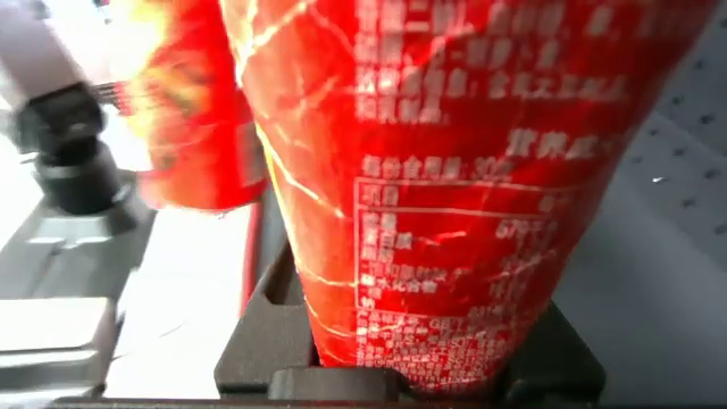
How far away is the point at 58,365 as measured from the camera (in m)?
0.321

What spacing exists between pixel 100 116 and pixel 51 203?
4.85 inches

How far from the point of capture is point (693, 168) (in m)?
0.252

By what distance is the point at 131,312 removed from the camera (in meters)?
0.392

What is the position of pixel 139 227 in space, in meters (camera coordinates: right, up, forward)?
(-0.273, -0.029, 0.453)

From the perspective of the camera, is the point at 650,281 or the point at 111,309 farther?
the point at 111,309

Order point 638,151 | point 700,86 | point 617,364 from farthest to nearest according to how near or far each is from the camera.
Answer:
point 638,151 → point 700,86 → point 617,364

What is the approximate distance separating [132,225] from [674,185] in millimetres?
542

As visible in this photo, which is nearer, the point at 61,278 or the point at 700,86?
the point at 700,86

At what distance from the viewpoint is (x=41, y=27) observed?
335 mm

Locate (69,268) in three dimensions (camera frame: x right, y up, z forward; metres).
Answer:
(-0.321, -0.071, 0.404)

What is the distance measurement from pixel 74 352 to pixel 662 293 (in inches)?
18.33

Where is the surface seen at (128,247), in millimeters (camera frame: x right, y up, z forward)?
(-273, -51, 432)

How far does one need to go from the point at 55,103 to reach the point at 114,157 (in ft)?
0.337

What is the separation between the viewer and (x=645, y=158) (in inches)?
11.33

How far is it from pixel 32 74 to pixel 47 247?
0.637ft

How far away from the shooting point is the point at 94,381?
332 mm

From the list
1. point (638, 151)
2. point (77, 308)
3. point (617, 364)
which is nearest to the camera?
point (617, 364)

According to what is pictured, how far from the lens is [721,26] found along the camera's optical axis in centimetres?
22.8

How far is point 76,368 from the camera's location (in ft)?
1.067

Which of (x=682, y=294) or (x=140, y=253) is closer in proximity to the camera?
(x=682, y=294)

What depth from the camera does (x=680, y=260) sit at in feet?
0.837

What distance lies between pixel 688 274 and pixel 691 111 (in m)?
0.111
